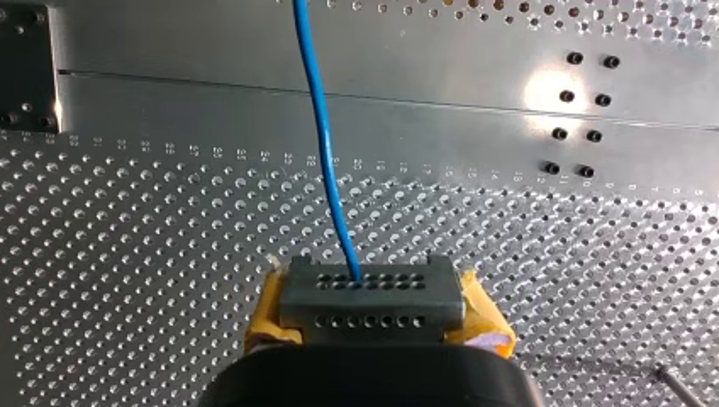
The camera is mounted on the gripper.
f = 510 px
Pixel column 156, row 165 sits 439 mm from the camera.
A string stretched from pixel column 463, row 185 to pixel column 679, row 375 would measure 299 mm.
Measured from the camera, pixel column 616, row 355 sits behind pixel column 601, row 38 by 91 mm.
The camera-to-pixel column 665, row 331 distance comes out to 493 mm.
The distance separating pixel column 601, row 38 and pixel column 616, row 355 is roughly 298 mm.
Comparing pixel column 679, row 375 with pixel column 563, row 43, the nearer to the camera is pixel column 563, row 43.
